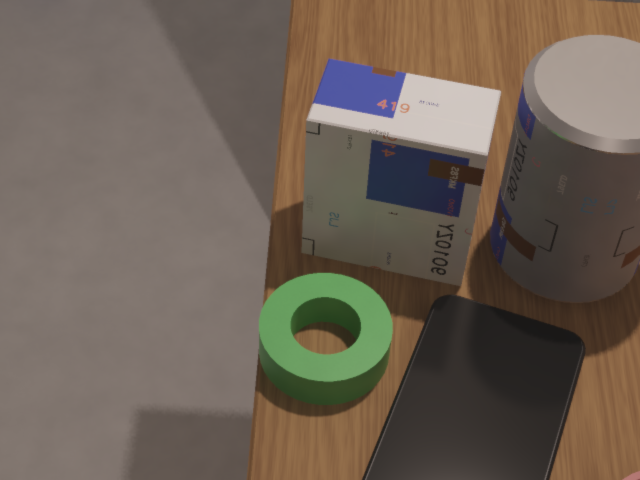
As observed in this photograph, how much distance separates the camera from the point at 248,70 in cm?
157.9

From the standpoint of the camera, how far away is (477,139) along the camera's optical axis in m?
0.521

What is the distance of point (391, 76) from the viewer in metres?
0.545

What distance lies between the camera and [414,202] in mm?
548

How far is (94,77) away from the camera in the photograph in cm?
156.0

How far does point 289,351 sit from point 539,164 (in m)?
0.136

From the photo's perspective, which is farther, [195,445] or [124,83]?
[124,83]

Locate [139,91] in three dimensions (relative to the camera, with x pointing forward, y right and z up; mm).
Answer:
(1546, -231, 190)

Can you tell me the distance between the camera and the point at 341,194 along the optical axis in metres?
0.556

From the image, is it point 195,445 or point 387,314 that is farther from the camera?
point 195,445

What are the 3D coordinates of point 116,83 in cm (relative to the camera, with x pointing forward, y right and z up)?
(155.4, -26.2, 20.1)

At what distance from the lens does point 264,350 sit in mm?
536

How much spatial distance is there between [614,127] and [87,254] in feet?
3.121

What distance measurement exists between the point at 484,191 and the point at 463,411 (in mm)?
141

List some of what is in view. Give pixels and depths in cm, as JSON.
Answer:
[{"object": "box", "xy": [395, 169], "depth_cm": 53.5}]

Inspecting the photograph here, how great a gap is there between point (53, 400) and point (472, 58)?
27.98 inches

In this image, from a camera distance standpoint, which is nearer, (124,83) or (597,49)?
(597,49)

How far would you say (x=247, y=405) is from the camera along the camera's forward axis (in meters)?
1.247
